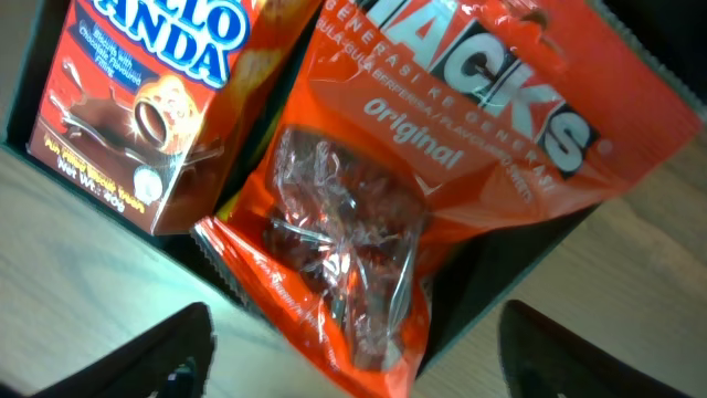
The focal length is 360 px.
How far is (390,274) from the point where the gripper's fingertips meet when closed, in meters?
0.023

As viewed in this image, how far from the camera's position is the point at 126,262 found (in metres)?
0.250

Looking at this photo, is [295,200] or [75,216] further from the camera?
[75,216]

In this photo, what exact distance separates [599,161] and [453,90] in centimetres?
5.0

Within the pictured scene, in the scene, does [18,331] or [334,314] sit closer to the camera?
[334,314]

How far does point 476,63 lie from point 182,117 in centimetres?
9.2

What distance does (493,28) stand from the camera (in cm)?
9.1

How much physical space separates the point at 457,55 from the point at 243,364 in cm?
25.5

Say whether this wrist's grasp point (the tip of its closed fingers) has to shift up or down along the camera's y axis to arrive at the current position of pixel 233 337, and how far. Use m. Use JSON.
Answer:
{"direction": "down", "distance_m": 0.065}

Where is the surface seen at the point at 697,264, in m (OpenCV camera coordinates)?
(0.188, 0.036, 0.193)

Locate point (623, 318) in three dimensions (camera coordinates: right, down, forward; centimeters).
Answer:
(16.0, 7.1, 20.8)

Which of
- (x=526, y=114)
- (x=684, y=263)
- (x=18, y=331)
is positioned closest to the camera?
(x=526, y=114)

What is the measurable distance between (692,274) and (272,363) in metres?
0.263

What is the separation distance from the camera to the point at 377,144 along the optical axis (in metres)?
0.102

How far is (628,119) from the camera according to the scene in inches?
3.95

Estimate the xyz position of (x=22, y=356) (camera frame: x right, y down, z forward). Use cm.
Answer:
(-27.2, 13.2, 29.6)

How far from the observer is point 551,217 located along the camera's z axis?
0.370 feet

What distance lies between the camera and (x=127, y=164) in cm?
12.6

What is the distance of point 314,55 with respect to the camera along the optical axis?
0.101 metres

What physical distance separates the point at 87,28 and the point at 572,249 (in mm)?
242

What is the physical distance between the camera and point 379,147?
103mm

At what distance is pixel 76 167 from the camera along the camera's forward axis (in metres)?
0.130

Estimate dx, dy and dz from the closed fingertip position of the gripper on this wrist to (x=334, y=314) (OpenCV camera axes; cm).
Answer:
(-0.5, 0.3, 2.1)

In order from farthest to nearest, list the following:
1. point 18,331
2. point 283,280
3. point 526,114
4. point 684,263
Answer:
point 18,331
point 684,263
point 283,280
point 526,114

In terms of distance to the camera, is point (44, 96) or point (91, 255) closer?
point (44, 96)

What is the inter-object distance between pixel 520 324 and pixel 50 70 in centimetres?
16.5

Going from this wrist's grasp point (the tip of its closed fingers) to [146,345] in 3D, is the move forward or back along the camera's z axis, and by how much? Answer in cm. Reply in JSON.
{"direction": "back", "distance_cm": 2.4}
